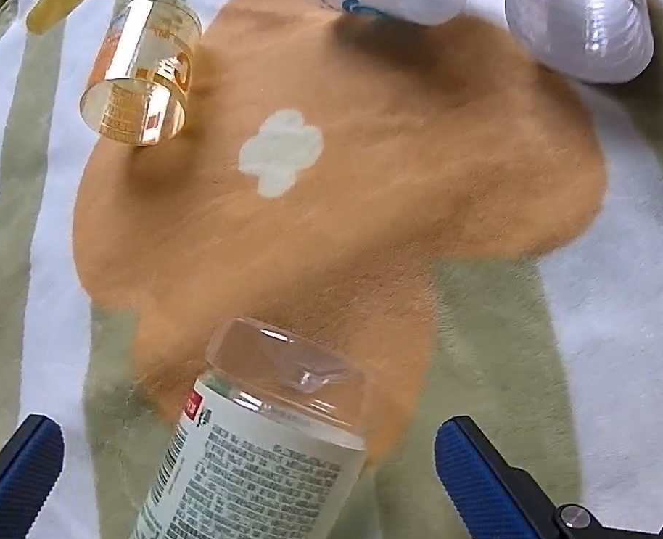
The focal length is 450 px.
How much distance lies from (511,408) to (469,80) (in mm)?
135

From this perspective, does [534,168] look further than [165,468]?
Yes

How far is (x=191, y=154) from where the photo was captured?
0.752ft

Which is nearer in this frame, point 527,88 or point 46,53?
point 527,88

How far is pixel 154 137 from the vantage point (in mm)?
236

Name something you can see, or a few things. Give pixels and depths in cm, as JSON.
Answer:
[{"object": "green-labelled cup", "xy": [246, 519], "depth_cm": 10.8}]

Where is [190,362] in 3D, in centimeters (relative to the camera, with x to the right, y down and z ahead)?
(-6.2, 4.1, 18.8)

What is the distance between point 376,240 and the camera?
17.5 centimetres

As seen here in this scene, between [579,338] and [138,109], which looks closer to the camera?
[579,338]

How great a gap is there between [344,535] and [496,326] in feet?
0.305

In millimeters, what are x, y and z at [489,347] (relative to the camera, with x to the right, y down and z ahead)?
(56, 26, 148)

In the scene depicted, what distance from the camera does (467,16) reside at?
7.51 inches

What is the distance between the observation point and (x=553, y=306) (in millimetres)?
143

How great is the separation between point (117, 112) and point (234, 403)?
191 mm

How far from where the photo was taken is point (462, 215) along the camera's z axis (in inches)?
6.51

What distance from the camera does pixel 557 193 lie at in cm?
15.4

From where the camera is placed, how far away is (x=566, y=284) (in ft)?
0.470

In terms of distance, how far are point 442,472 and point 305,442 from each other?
0.040 m
